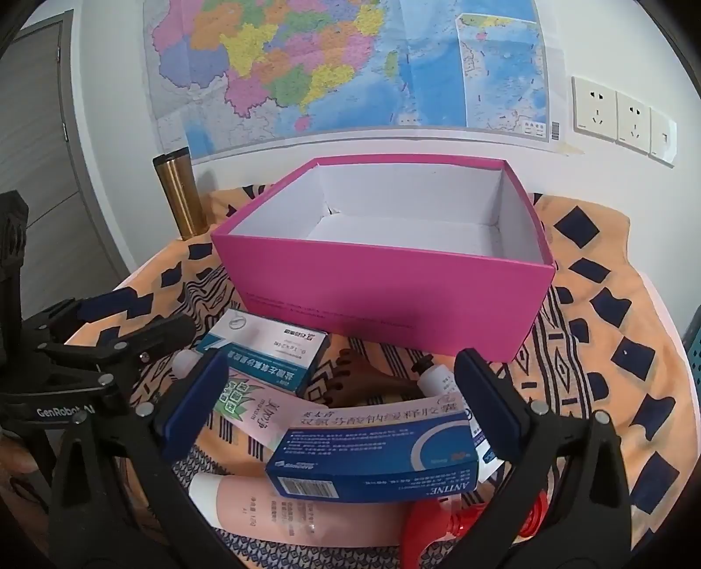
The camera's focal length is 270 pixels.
Work out how far the small white bottle at 438,376 is from the camera's viewpoint.
(a) 9.4 inches
(b) 6.4 inches
(b) 6.4 inches
How much distance separates the camera from the dark wooden comb at 363,383?
(a) 12.9 inches
(b) 7.6 inches
(b) 7.6 inches
hey which is further back, the pink hand-cream tube at 246,412 or the white-and-teal medicine box at 267,355
(a) the white-and-teal medicine box
(b) the pink hand-cream tube
(a) the white-and-teal medicine box
I'd like to know the distance between the open pink box at 394,298 and the white-and-teal medicine box at 267,355.
(a) 2.2 inches
(b) 1.0 inches
(c) 0.5 inches
(d) 4.7 inches
(d) 4.7 inches
What's the spatial distance between the gold steel tumbler at 182,197 and the blue medicine box at 376,455?
(a) 21.7 inches
(b) 30.6 inches
(c) 43.1 inches
(a) 21.7 inches
Which object has the greater depth, the gold steel tumbler at 182,197 or the open pink box at 394,298?
(a) the open pink box
(b) the gold steel tumbler
(b) the gold steel tumbler
